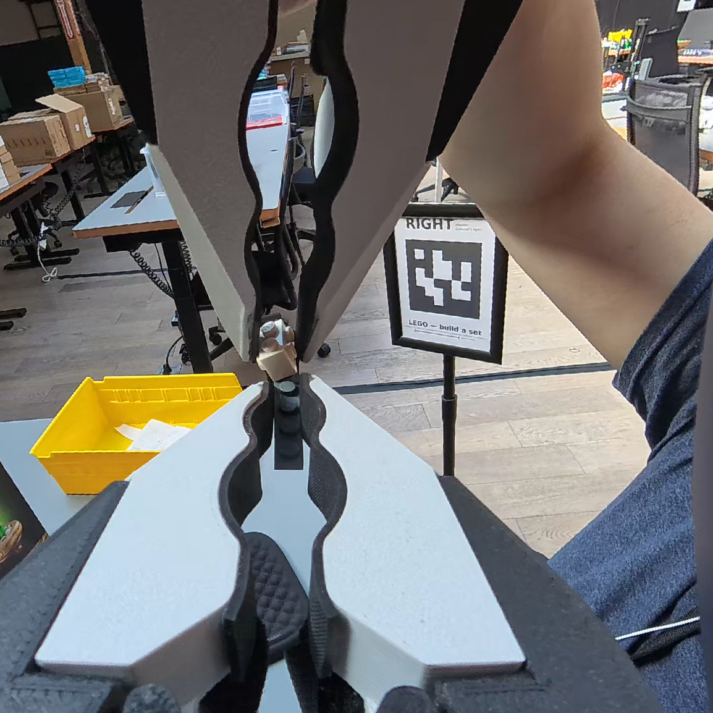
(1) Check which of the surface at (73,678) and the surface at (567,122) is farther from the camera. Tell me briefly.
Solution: That would be the surface at (567,122).
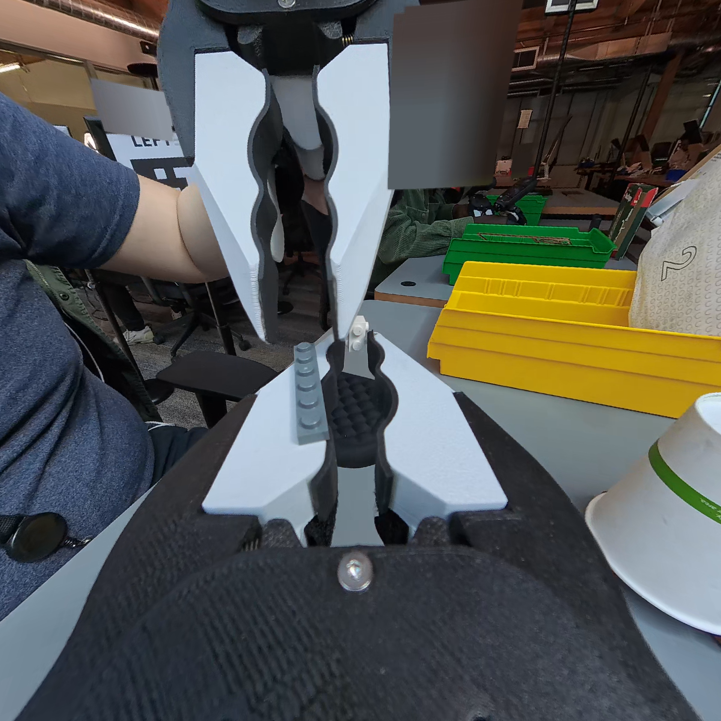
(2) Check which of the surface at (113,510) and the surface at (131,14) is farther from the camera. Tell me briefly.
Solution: That would be the surface at (131,14).
